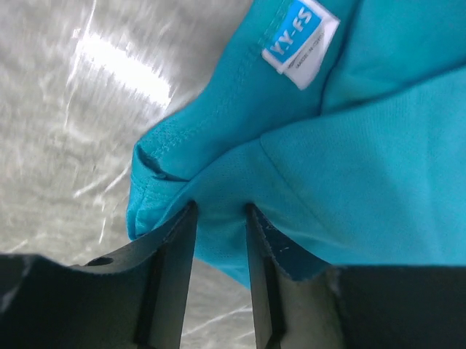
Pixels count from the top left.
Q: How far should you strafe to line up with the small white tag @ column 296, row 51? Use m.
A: right by 0.031 metres
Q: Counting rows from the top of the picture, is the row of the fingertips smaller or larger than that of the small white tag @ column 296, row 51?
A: larger
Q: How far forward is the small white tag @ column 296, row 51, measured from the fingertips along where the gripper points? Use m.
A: 0.026 metres
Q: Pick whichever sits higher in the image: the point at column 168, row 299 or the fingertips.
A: the fingertips
